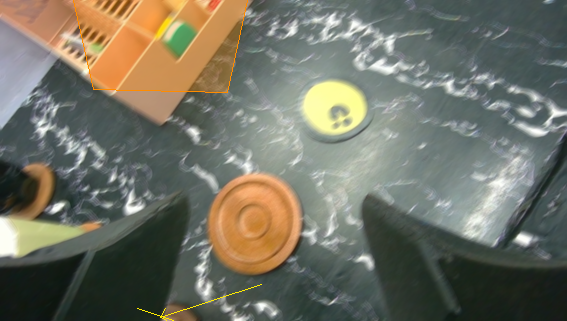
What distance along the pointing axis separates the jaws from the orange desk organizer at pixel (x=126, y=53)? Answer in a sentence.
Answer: The approach depth from the fingertips to the orange desk organizer at pixel (x=126, y=53) is about 0.267 m.
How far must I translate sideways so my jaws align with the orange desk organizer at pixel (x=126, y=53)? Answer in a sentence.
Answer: For the fingers to line up with the orange desk organizer at pixel (x=126, y=53), the hand should shift 0.196 m left.
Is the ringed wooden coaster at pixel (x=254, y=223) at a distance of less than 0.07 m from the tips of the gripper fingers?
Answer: Nope.
